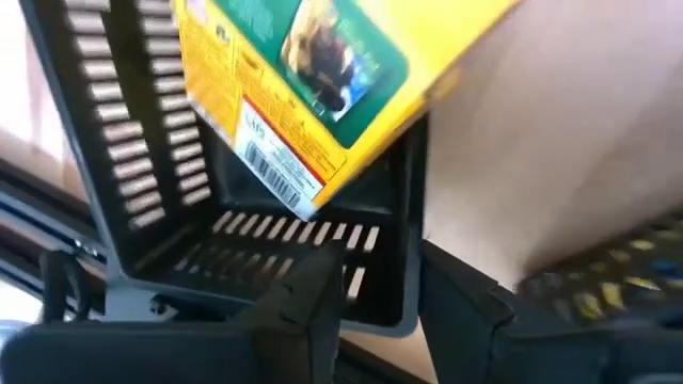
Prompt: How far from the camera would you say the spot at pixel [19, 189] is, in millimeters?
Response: 198

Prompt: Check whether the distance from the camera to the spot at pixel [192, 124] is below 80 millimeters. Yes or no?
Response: No.

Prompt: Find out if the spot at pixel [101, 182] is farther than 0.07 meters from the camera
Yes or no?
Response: Yes.

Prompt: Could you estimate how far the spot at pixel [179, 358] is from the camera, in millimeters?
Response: 36

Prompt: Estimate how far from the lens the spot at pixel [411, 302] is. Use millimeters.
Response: 97

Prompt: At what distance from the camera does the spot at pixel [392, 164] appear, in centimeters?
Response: 13.6

